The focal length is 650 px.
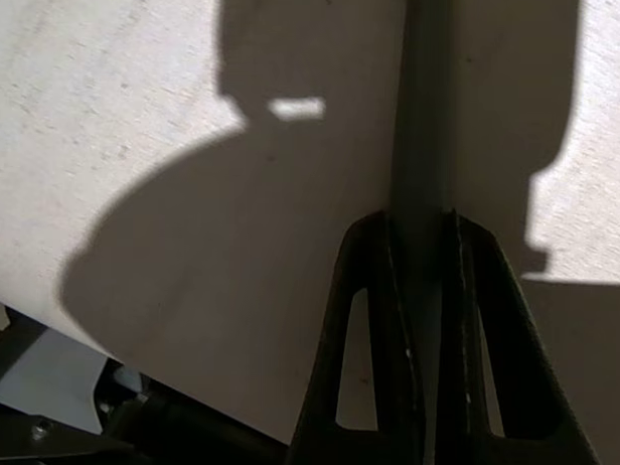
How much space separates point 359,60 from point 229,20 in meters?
0.023

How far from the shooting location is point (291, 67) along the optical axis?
116mm

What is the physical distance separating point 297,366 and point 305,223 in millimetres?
33

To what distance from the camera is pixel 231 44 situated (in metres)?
0.116

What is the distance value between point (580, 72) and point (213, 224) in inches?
2.89

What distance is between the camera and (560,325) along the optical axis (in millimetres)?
125

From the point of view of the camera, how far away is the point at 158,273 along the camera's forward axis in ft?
0.445

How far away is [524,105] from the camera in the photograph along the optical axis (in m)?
0.115

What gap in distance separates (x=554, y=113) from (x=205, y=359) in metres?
0.087

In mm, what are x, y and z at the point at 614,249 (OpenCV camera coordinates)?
(57, 3, 118)

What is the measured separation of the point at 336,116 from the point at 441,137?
1.9cm

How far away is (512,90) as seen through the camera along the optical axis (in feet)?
0.378

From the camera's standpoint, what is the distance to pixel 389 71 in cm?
11.4

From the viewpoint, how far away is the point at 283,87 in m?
0.118

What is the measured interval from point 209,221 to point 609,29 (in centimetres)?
8.1

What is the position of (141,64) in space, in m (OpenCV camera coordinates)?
(-0.030, -0.030, 0.120)

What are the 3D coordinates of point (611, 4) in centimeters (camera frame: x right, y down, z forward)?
(5.2, -3.9, 10.8)

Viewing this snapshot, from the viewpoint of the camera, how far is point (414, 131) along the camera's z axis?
0.117 meters
